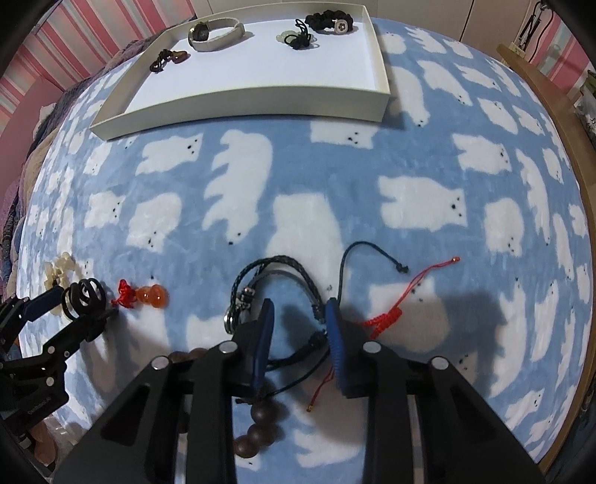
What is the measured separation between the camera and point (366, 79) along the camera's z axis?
0.175 metres

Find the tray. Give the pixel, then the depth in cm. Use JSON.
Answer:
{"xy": [238, 108], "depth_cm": 16.3}

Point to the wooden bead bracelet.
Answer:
(261, 421)

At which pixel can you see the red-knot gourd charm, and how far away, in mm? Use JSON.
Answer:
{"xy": [145, 296], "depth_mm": 144}

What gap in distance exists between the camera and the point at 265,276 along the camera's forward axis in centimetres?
14.1

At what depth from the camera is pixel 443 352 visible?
12.2cm

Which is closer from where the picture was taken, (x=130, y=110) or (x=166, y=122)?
(x=166, y=122)

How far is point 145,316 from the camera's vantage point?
0.144 metres

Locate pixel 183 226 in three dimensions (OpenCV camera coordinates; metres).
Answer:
(-0.086, -0.013, 0.157)

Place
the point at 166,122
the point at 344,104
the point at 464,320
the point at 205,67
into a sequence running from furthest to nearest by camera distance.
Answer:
the point at 205,67 → the point at 166,122 → the point at 344,104 → the point at 464,320

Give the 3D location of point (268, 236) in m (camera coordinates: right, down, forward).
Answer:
(-0.020, -0.005, 0.150)

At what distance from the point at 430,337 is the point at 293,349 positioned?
0.091 metres

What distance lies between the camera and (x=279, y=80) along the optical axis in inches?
7.16

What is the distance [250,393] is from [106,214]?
222mm

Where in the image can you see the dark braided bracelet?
[276, 276]

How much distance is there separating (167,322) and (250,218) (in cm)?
9.9

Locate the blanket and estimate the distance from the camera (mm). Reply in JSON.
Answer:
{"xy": [410, 156], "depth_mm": 155}

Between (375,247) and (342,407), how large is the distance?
0.359 ft

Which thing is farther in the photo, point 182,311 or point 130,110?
point 130,110

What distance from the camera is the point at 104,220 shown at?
0.168m

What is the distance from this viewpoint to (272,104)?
0.157m

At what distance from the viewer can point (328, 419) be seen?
0.393 ft
